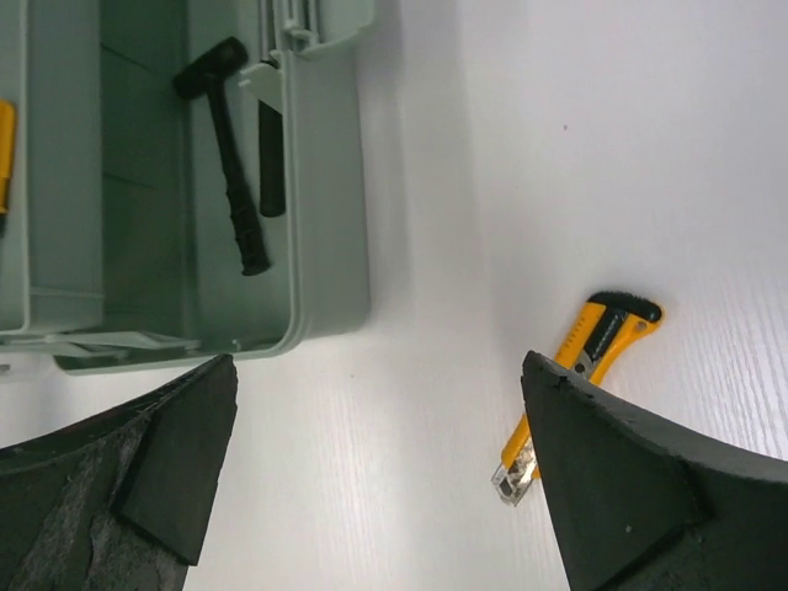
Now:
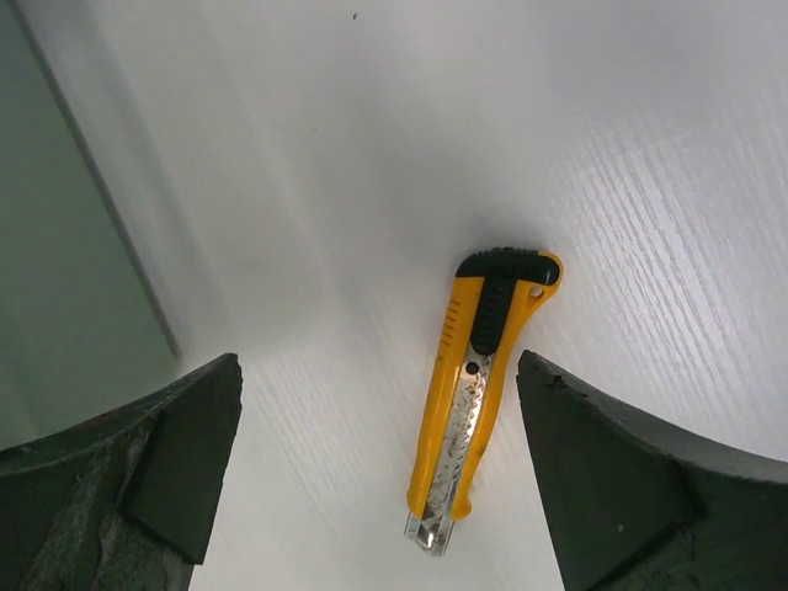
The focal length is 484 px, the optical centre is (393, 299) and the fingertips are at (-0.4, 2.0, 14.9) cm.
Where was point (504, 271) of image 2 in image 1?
[622, 305]
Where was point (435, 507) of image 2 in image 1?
[520, 466]
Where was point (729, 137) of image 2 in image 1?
out of view
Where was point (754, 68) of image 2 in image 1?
out of view
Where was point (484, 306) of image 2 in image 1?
[601, 326]
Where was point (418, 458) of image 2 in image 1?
[520, 424]
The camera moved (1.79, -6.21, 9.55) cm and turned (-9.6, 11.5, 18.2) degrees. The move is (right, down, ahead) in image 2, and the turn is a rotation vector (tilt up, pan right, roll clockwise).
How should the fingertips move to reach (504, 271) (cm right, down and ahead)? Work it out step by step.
In image 1: (622, 305)
Lens distortion: small
Without the rotation = (622, 305) rotated by (9.6, -11.5, -18.2) degrees = (496, 173)
Disparity in y = 173 − 271 = -98 px
Pixels from centre = 173 − 299 = -126 px
Depth = (focal length × move down − pixels from centre × move ahead) ÷ disparity = (484 × (-6.21) − (-126) × 9.55) ÷ (-98) = (-3005.64 − (-1203.3)) ÷ (-98) = -1802.34 ÷ (-98) = 18.4 cm
Right of the camera = (x − centre x) × depth ÷ focal length = (504 − 393) × 18.4 ÷ 484 = 4.2 cm
Down from the camera = (y − centre y) × depth ÷ focal length = (271 − 299) × 18.4 ÷ 484 = -1.1 cm
Offset = (right, down, depth) − fingertips = (4.2, -1.1, 18.4) − (-0.4, 2.0, 14.9) = (4.6, -3.1, 3.5) cm
Between the fingers? no
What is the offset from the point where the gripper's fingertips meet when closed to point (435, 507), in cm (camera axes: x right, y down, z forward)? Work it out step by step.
In image 1: (520, 466)
Lens distortion: small
Without the rotation = (520, 466) rotated by (9.6, -11.5, -18.2) degrees = (449, 347)
Disparity in y = 347 − 507 = -160 px
Pixels from centre = 347 − 299 = 48 px
Depth = (focal length × move down − pixels from centre × move ahead) ÷ disparity = (484 × (-6.21) − 48 × 9.55) ÷ (-160) = (-3005.64 − 458.4) ÷ (-160) = -3464.04 ÷ (-160) = 21.7 cm
Right of the camera = (x − centre x) × depth ÷ focal length = (435 − 393) × 21.7 ÷ 484 = 1.9 cm
Down from the camera = (y − centre y) × depth ÷ focal length = (507 − 299) × 21.7 ÷ 484 = 9.3 cm
Offset = (right, down, depth) − fingertips = (1.9, 9.3, 21.7) − (-0.4, 2.0, 14.9) = (2.3, 7.3, 6.8) cm
Between the fingers? no
